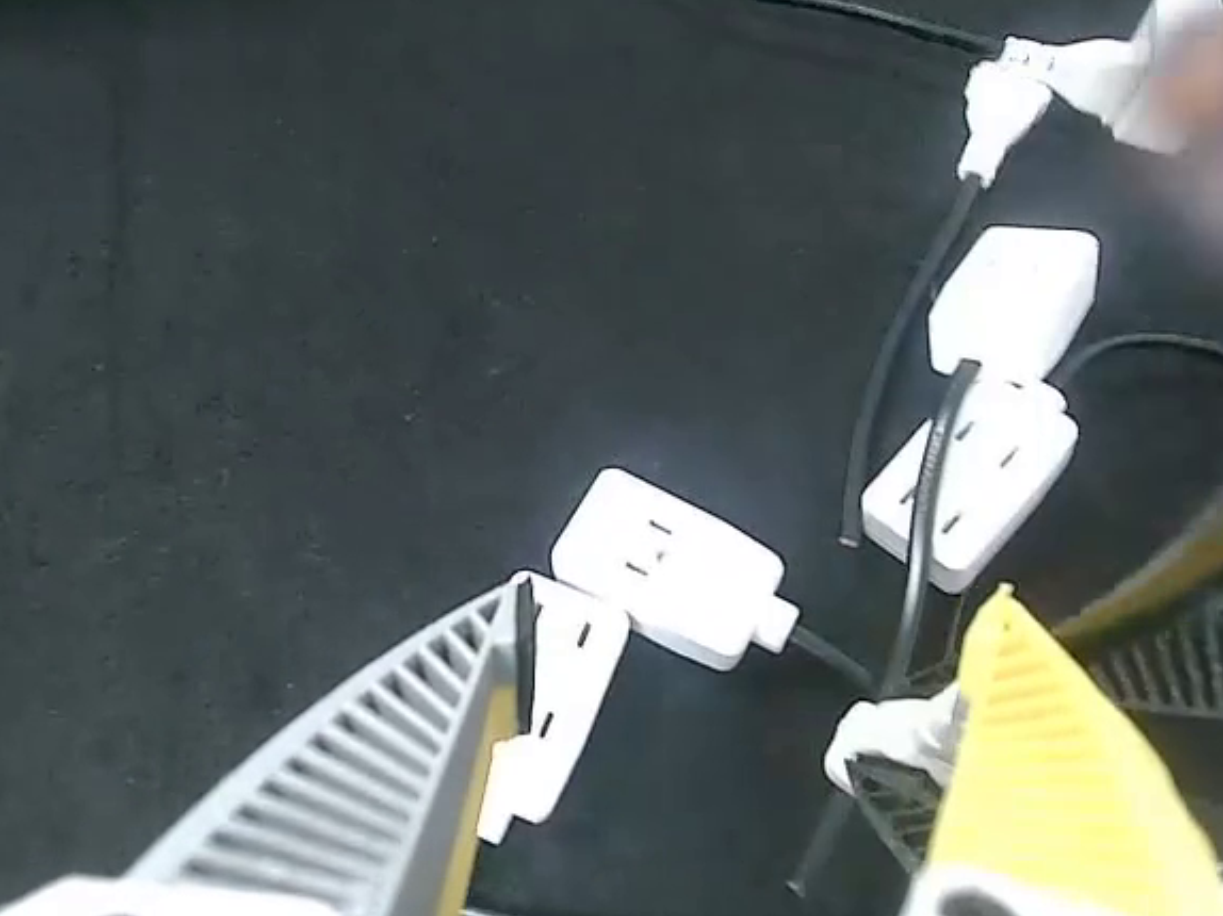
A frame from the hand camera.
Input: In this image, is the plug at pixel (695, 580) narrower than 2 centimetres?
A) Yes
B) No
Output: B
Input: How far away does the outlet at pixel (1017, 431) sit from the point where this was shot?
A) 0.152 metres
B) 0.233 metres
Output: B
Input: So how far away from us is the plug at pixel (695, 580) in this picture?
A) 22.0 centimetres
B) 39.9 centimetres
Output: A
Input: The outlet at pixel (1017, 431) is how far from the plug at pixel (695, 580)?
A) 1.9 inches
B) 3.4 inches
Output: B
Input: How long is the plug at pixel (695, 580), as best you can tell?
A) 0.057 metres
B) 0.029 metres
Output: A
